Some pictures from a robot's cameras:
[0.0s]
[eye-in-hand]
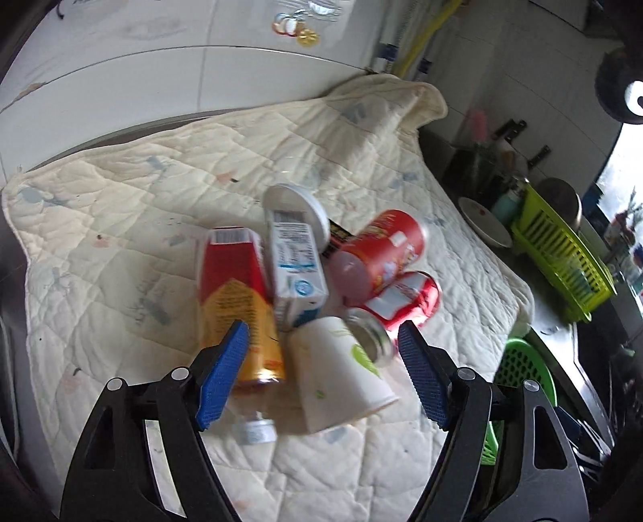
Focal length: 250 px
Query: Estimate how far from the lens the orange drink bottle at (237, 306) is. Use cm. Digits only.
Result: 16.9
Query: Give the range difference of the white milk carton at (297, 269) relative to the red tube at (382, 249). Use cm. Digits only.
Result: -3.7
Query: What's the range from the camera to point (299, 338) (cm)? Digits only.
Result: 18.5
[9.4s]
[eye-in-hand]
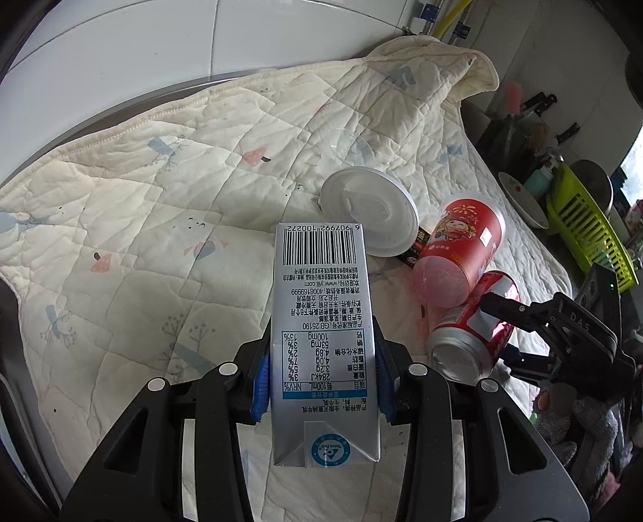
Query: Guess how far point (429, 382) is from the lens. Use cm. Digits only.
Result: 6.8
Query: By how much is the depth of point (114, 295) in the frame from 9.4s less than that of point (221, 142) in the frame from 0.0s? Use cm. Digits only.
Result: 15.8
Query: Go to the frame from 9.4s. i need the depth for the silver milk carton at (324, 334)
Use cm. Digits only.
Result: 9.3
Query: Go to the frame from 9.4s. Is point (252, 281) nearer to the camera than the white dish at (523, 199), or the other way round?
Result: point (252, 281)
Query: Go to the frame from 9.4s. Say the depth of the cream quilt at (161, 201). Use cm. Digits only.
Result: 21.4
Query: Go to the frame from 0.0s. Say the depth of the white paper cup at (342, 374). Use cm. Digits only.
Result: 15.8
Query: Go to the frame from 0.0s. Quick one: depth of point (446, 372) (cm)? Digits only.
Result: 7.6
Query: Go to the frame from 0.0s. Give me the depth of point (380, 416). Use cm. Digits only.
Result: 19.7
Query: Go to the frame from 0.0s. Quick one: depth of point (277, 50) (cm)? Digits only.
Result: 28.4
